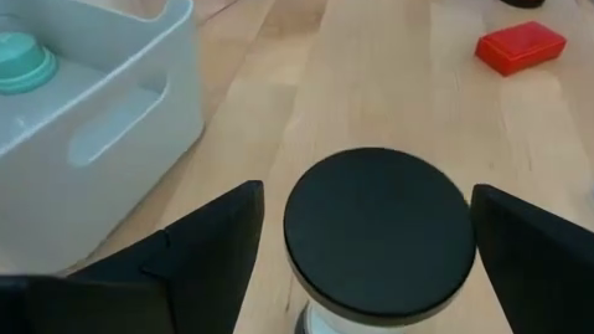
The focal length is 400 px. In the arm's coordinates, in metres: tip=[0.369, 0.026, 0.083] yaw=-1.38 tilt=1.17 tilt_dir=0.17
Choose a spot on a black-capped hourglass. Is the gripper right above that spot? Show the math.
Black-capped hourglass: pixel (377, 231)
Spot straight below the gripper: (365, 199)
Gap right in the picture ≈ 0.000 m
Gap up in the picture ≈ -0.014 m
Picture right, in the arm's axes = (cos(yaw), sin(yaw)) = (cos(-1.38), sin(-1.38)) = (0.190, -0.982)
Picture up, in the arm's axes = (-sin(yaw), cos(yaw)) = (0.982, 0.190)
Move = gap right · picture right + gap up · picture up = 0.000 · (0.190, -0.982) + (-0.014) · (0.982, 0.190) = (-0.014, -0.003) m
Target = tip + move = (0.369, 0.026) + (-0.014, -0.003) = (0.355, 0.023) m
Length of the move = √((-0.014)² + (-0.003)²) = 0.014 m
Lined up (within 0.02 m)? 0.014 < 0.02, so yes
